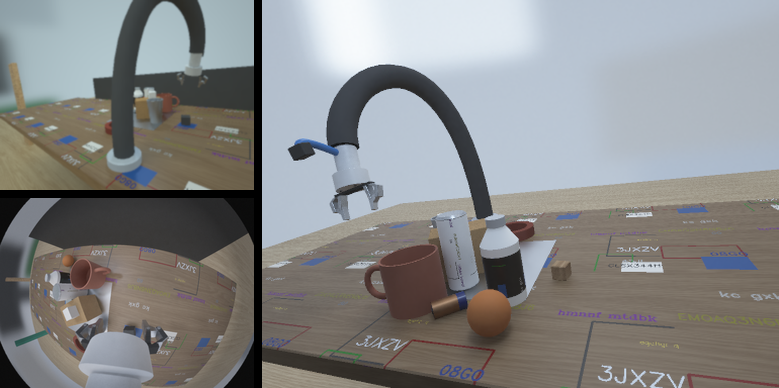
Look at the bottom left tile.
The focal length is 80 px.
Q: Find the distance between the box at (84, 309) and the can at (67, 292).
A: approximately 7.3 centimeters
Q: What's the camera depth reading for the mug at (84, 274)?
A: approximately 28.7 centimeters
Q: As seen in the photo, which lies farther from the camera: the block at (71, 313) or the ball at (68, 260)?
A: the ball
